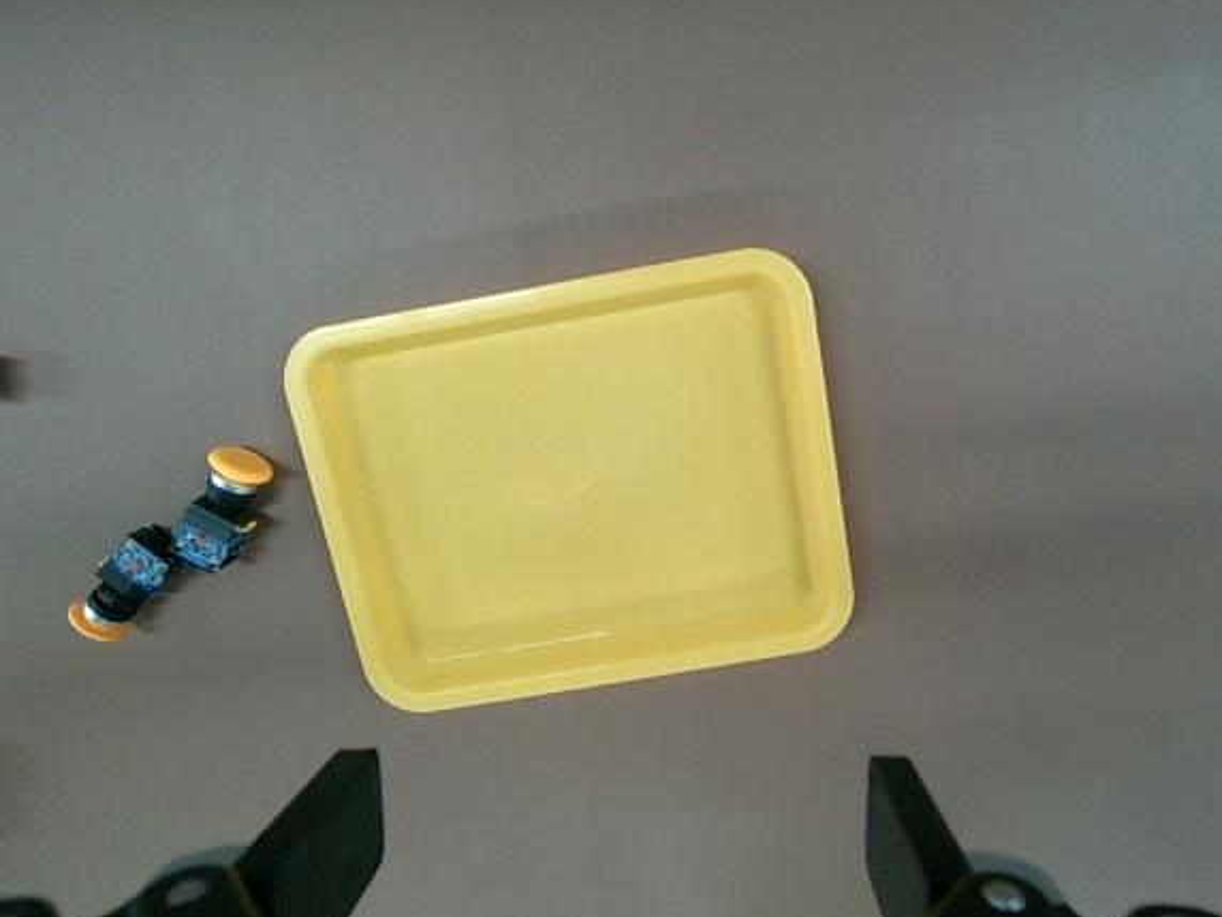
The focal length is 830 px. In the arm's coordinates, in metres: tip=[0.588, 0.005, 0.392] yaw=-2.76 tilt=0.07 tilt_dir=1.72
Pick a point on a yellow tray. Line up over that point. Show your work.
Yellow tray: at (577, 490)
Where the gripper would land: (676, 452)
Offset right in the image: about -0.067 m
Offset up in the image: about -0.026 m
Image right, in the arm's axes = (cos(yaw), sin(yaw)) = (cos(-2.76), sin(-2.76)) = (-0.928, -0.372)
Image up, in the arm's axes = (-sin(yaw), cos(yaw)) = (0.372, -0.928)
Move = offset right * image right + offset up * image up = -0.067 * (-0.928, -0.372) + (-0.026) * (0.372, -0.928) = (0.053, 0.049) m
Goal = tip + move = (0.588, 0.005) + (0.053, 0.049) = (0.641, 0.054) m
Distance to move = sqrt(0.053^2 + 0.049^2) = 0.072 m
Lined up to begin with (within 0.02 m)? 0.072 >= 0.02, so no
